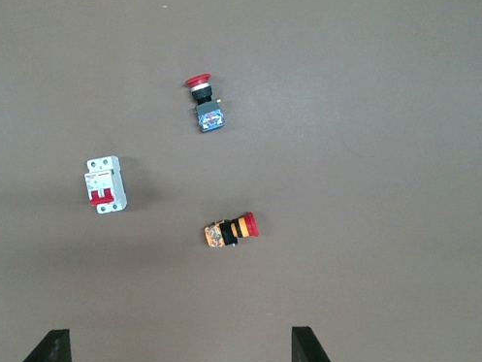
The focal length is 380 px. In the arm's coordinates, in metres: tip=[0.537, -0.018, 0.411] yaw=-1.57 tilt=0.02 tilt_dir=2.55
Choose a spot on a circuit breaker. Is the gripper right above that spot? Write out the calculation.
Circuit breaker: pixel (104, 183)
Spot straight below the gripper: (199, 199)
Gap right in the image ≈ -0.127 m
Gap up in the image ≈ 0.033 m
Image right, in the arm's axes = (cos(yaw), sin(yaw)) = (cos(-1.57), sin(-1.57)) = (0.001, -1.000)
Image up, in the arm's axes = (-sin(yaw), cos(yaw)) = (1.000, 0.001)
Move = gap right · image right + gap up · image up = -0.127 · (0.001, -1.000) + 0.033 · (1.000, 0.001) = (0.033, 0.127) m
Goal = tip + move = (0.537, -0.018) + (0.033, 0.127) = (0.570, 0.109) m
Length of the move = √(0.033² + 0.127²) = 0.131 m
Lined up (within 0.02 m)? 0.131 ≥ 0.02, so no
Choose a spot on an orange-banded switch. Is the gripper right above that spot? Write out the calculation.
Orange-banded switch: pixel (229, 231)
Spot straight below the gripper: (199, 199)
Gap right in the image ≈ 0.043 m
Gap up in the image ≈ -0.044 m
Image right, in the arm's axes = (cos(yaw), sin(yaw)) = (cos(-1.57), sin(-1.57)) = (0.001, -1.000)
Image up, in the arm's axes = (-sin(yaw), cos(yaw)) = (1.000, 0.001)
Move = gap right · image right + gap up · image up = 0.043 · (0.001, -1.000) + (-0.044) · (1.000, 0.001) = (-0.044, -0.043) m
Goal = tip + move = (0.537, -0.018) + (-0.044, -0.043) = (0.493, -0.061) m
Length of the move = √((-0.044)² + (-0.043)²) = 0.062 m
Lined up (within 0.02 m)? 0.062 ≥ 0.02, so no
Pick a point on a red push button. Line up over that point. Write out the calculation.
Red push button: pixel (206, 105)
Spot straight below the gripper: (199, 199)
Gap right in the image ≈ 0.011 m
Gap up in the image ≈ 0.138 m
Image right, in the arm's axes = (cos(yaw), sin(yaw)) = (cos(-1.57), sin(-1.57)) = (0.001, -1.000)
Image up, in the arm's axes = (-sin(yaw), cos(yaw)) = (1.000, 0.001)
Move = gap right · image right + gap up · image up = 0.011 · (0.001, -1.000) + 0.138 · (1.000, 0.001) = (0.138, -0.011) m
Goal = tip + move = (0.537, -0.018) + (0.138, -0.011) = (0.675, -0.029) m
Length of the move = √(0.138² + (-0.011)²) = 0.138 m
Lined up already (within 0.02 m)? 0.138 ≥ 0.02, so no
